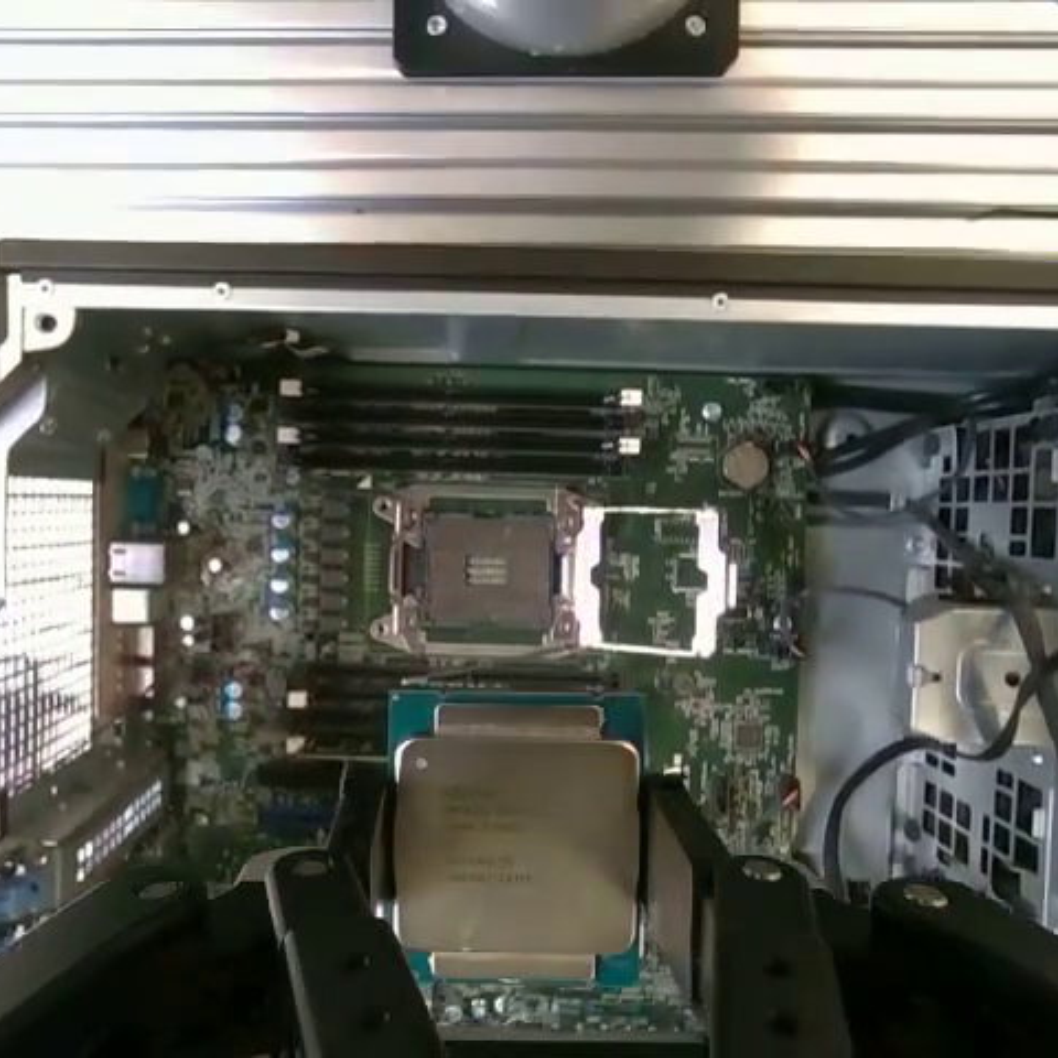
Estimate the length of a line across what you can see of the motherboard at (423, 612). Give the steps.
Physical size ≈ 28.6 cm
Endpoints: (166, 606), (799, 621)
Size in the image = √((799 − 166)² + (621 − 606)²) = 633 px
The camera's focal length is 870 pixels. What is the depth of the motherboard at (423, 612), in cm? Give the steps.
Distance from the camera = focal length × physical size / size in the image = 870 × 28.6 / 633 = 39.3 cm
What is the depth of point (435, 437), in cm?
39.1
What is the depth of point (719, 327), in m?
0.254
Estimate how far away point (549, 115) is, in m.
0.401
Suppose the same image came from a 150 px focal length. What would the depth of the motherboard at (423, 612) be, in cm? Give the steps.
Distance from the camera = focal length × physical size / size in the image = 150 × 28.6 / 633 = 6.8 cm
